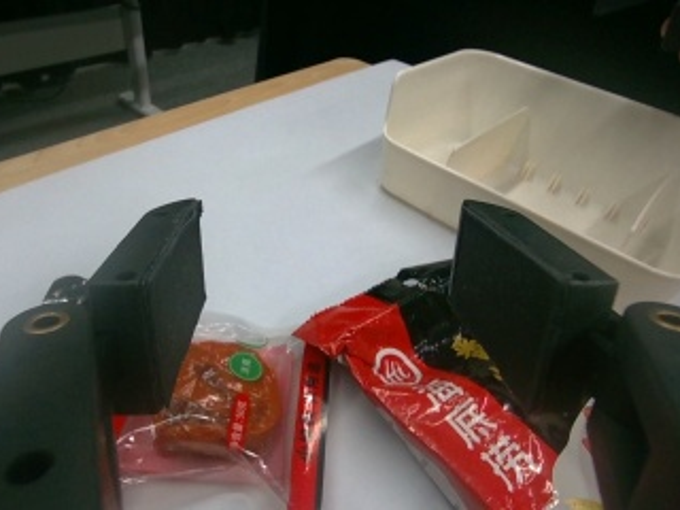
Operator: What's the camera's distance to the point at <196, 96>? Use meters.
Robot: 1.975 m
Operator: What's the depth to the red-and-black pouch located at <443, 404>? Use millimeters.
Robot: 212 mm
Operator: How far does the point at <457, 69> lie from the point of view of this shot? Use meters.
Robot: 0.417 m
